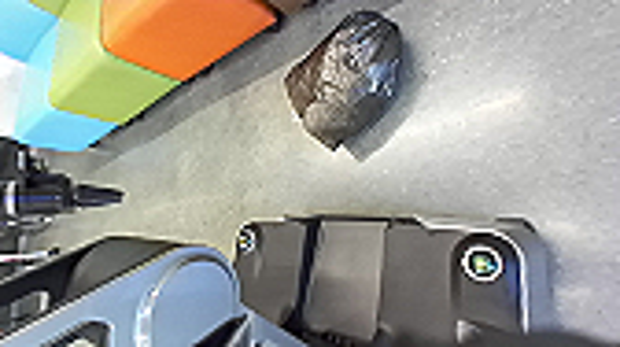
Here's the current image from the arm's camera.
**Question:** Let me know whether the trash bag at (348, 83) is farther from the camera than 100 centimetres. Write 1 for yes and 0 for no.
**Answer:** 0

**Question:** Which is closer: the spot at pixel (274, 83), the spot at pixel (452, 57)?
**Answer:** The spot at pixel (452, 57)

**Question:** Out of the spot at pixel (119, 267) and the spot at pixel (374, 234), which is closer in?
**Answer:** The spot at pixel (119, 267)

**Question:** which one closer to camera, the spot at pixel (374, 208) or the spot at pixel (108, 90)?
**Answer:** The spot at pixel (374, 208)

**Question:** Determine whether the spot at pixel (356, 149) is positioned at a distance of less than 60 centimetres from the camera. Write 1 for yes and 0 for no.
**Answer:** 0

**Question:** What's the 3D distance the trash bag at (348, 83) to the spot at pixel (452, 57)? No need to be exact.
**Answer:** 29 centimetres

